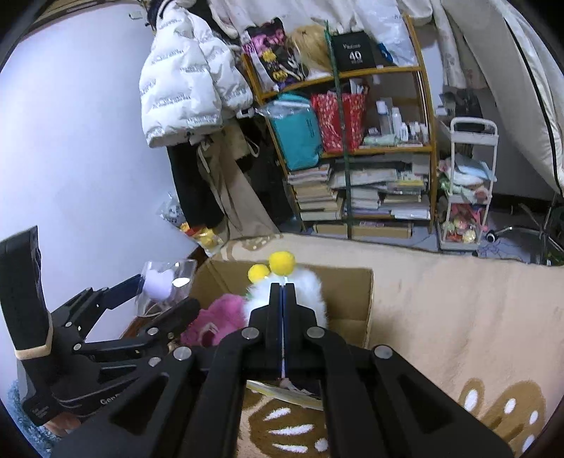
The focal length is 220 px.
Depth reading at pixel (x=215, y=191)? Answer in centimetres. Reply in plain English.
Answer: I'd estimate 99.7 cm.
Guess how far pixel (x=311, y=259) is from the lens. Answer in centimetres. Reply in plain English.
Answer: I'd estimate 43.0 cm.
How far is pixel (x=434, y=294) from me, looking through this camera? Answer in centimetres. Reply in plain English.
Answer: Roughly 26.3 cm.
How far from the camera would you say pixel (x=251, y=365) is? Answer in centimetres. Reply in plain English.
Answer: Looks like 6.5 cm.
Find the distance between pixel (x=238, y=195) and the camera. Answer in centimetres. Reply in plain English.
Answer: I'd say 104.0 cm.
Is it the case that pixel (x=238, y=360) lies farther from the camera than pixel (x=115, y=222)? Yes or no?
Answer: no
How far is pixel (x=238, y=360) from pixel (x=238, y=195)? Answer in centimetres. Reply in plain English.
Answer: Somewhere around 102.4 cm.
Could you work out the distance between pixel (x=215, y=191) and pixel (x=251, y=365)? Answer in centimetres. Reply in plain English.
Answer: About 101.2 cm, straight-line.
